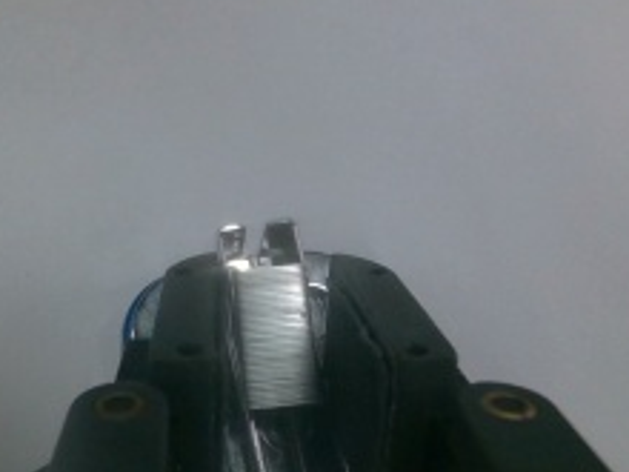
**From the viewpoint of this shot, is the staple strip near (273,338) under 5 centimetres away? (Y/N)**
N

